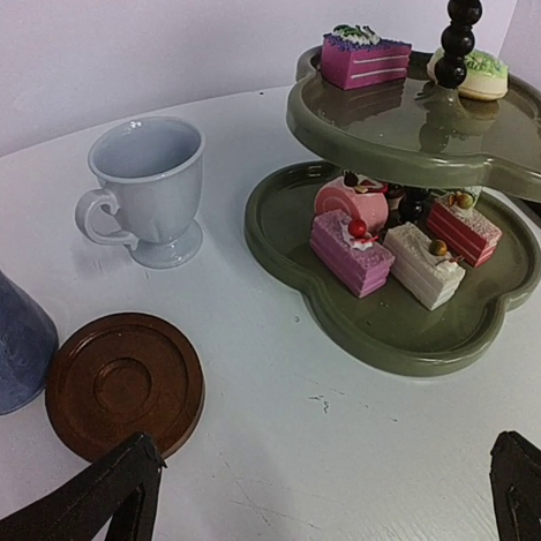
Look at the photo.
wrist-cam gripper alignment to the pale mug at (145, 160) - Left: 145 millimeters, then up: 36 millimeters
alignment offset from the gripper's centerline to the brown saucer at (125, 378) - Left: 132 millimeters, then down: 79 millimeters
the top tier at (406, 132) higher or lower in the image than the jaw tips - Higher
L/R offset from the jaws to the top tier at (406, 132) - Right: 47 millimeters
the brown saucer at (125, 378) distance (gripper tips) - 187 millimeters
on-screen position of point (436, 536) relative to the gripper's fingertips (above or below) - Below
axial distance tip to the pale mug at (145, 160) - 226 millimeters
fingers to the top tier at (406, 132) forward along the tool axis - 171 millimeters
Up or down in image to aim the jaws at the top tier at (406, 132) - Up
